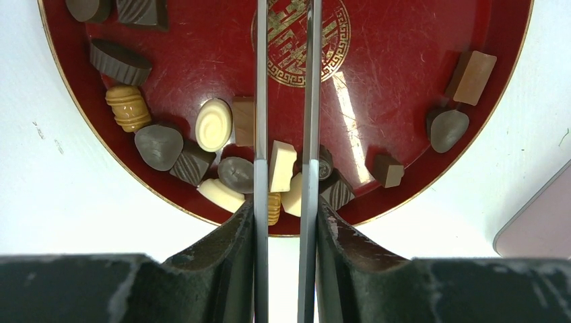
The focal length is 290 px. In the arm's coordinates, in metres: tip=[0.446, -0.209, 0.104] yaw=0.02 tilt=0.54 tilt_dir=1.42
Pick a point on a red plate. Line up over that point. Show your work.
Red plate: pixel (395, 42)
Going straight down, the gripper lands at: (277, 157)
Error right in the image ≈ 0.088 m
Error up in the image ≈ 0.079 m
Image right, in the arm's axes = (cos(yaw), sin(yaw)) = (cos(0.02), sin(0.02)) = (1.000, 0.020)
Image up, in the arm's axes = (-sin(yaw), cos(yaw)) = (-0.020, 1.000)
Move = error right × image right + error up × image up = 0.088 × (1.000, 0.020) + 0.079 × (-0.020, 1.000) = (0.086, 0.081) m
Target = tip + move = (0.446, -0.209) + (0.086, 0.081) = (0.532, -0.128) m
Length of the move = √(0.086² + 0.081²) = 0.118 m
Lined up to begin with (within 0.02 m)? 0.118 ≥ 0.02, so no
